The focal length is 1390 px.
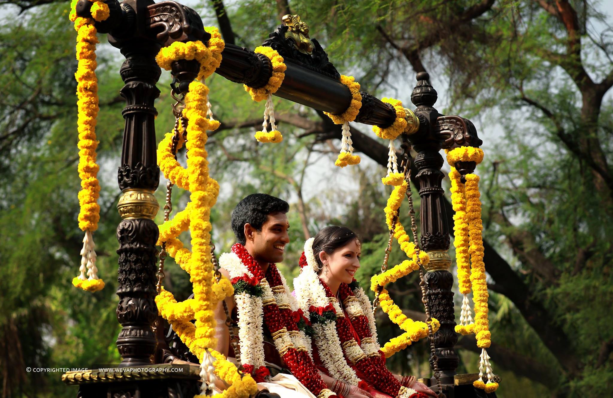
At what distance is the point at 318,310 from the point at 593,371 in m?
12.4

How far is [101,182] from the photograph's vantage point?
24000 mm

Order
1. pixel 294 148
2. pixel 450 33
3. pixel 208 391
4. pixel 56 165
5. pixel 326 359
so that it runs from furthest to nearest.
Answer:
pixel 294 148 > pixel 56 165 > pixel 450 33 > pixel 326 359 > pixel 208 391

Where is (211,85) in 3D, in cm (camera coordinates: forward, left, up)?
(2269, 156, 185)

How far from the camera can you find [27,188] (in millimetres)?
23172

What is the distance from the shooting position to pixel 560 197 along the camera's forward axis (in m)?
21.5

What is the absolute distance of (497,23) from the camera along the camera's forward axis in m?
20.0

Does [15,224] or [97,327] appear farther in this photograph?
[97,327]

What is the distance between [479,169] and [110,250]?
6580mm

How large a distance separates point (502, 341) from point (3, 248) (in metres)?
8.66

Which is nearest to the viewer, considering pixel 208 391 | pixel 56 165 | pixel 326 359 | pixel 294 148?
pixel 208 391

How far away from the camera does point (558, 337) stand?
69.0 ft

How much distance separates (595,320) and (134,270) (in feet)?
47.3

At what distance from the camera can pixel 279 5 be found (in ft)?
51.4

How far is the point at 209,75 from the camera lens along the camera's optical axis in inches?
257

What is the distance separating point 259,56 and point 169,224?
4.39 feet

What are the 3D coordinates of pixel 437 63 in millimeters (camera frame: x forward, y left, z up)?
(19312, -1823, 1873)

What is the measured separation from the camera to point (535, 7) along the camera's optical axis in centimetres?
2117

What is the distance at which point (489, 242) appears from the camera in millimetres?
22328

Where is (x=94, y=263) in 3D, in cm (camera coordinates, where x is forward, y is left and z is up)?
(591, 90, -27)

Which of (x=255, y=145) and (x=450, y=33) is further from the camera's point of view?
(x=255, y=145)

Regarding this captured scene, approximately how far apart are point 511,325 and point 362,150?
6.95m

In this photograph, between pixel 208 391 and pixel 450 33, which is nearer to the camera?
pixel 208 391
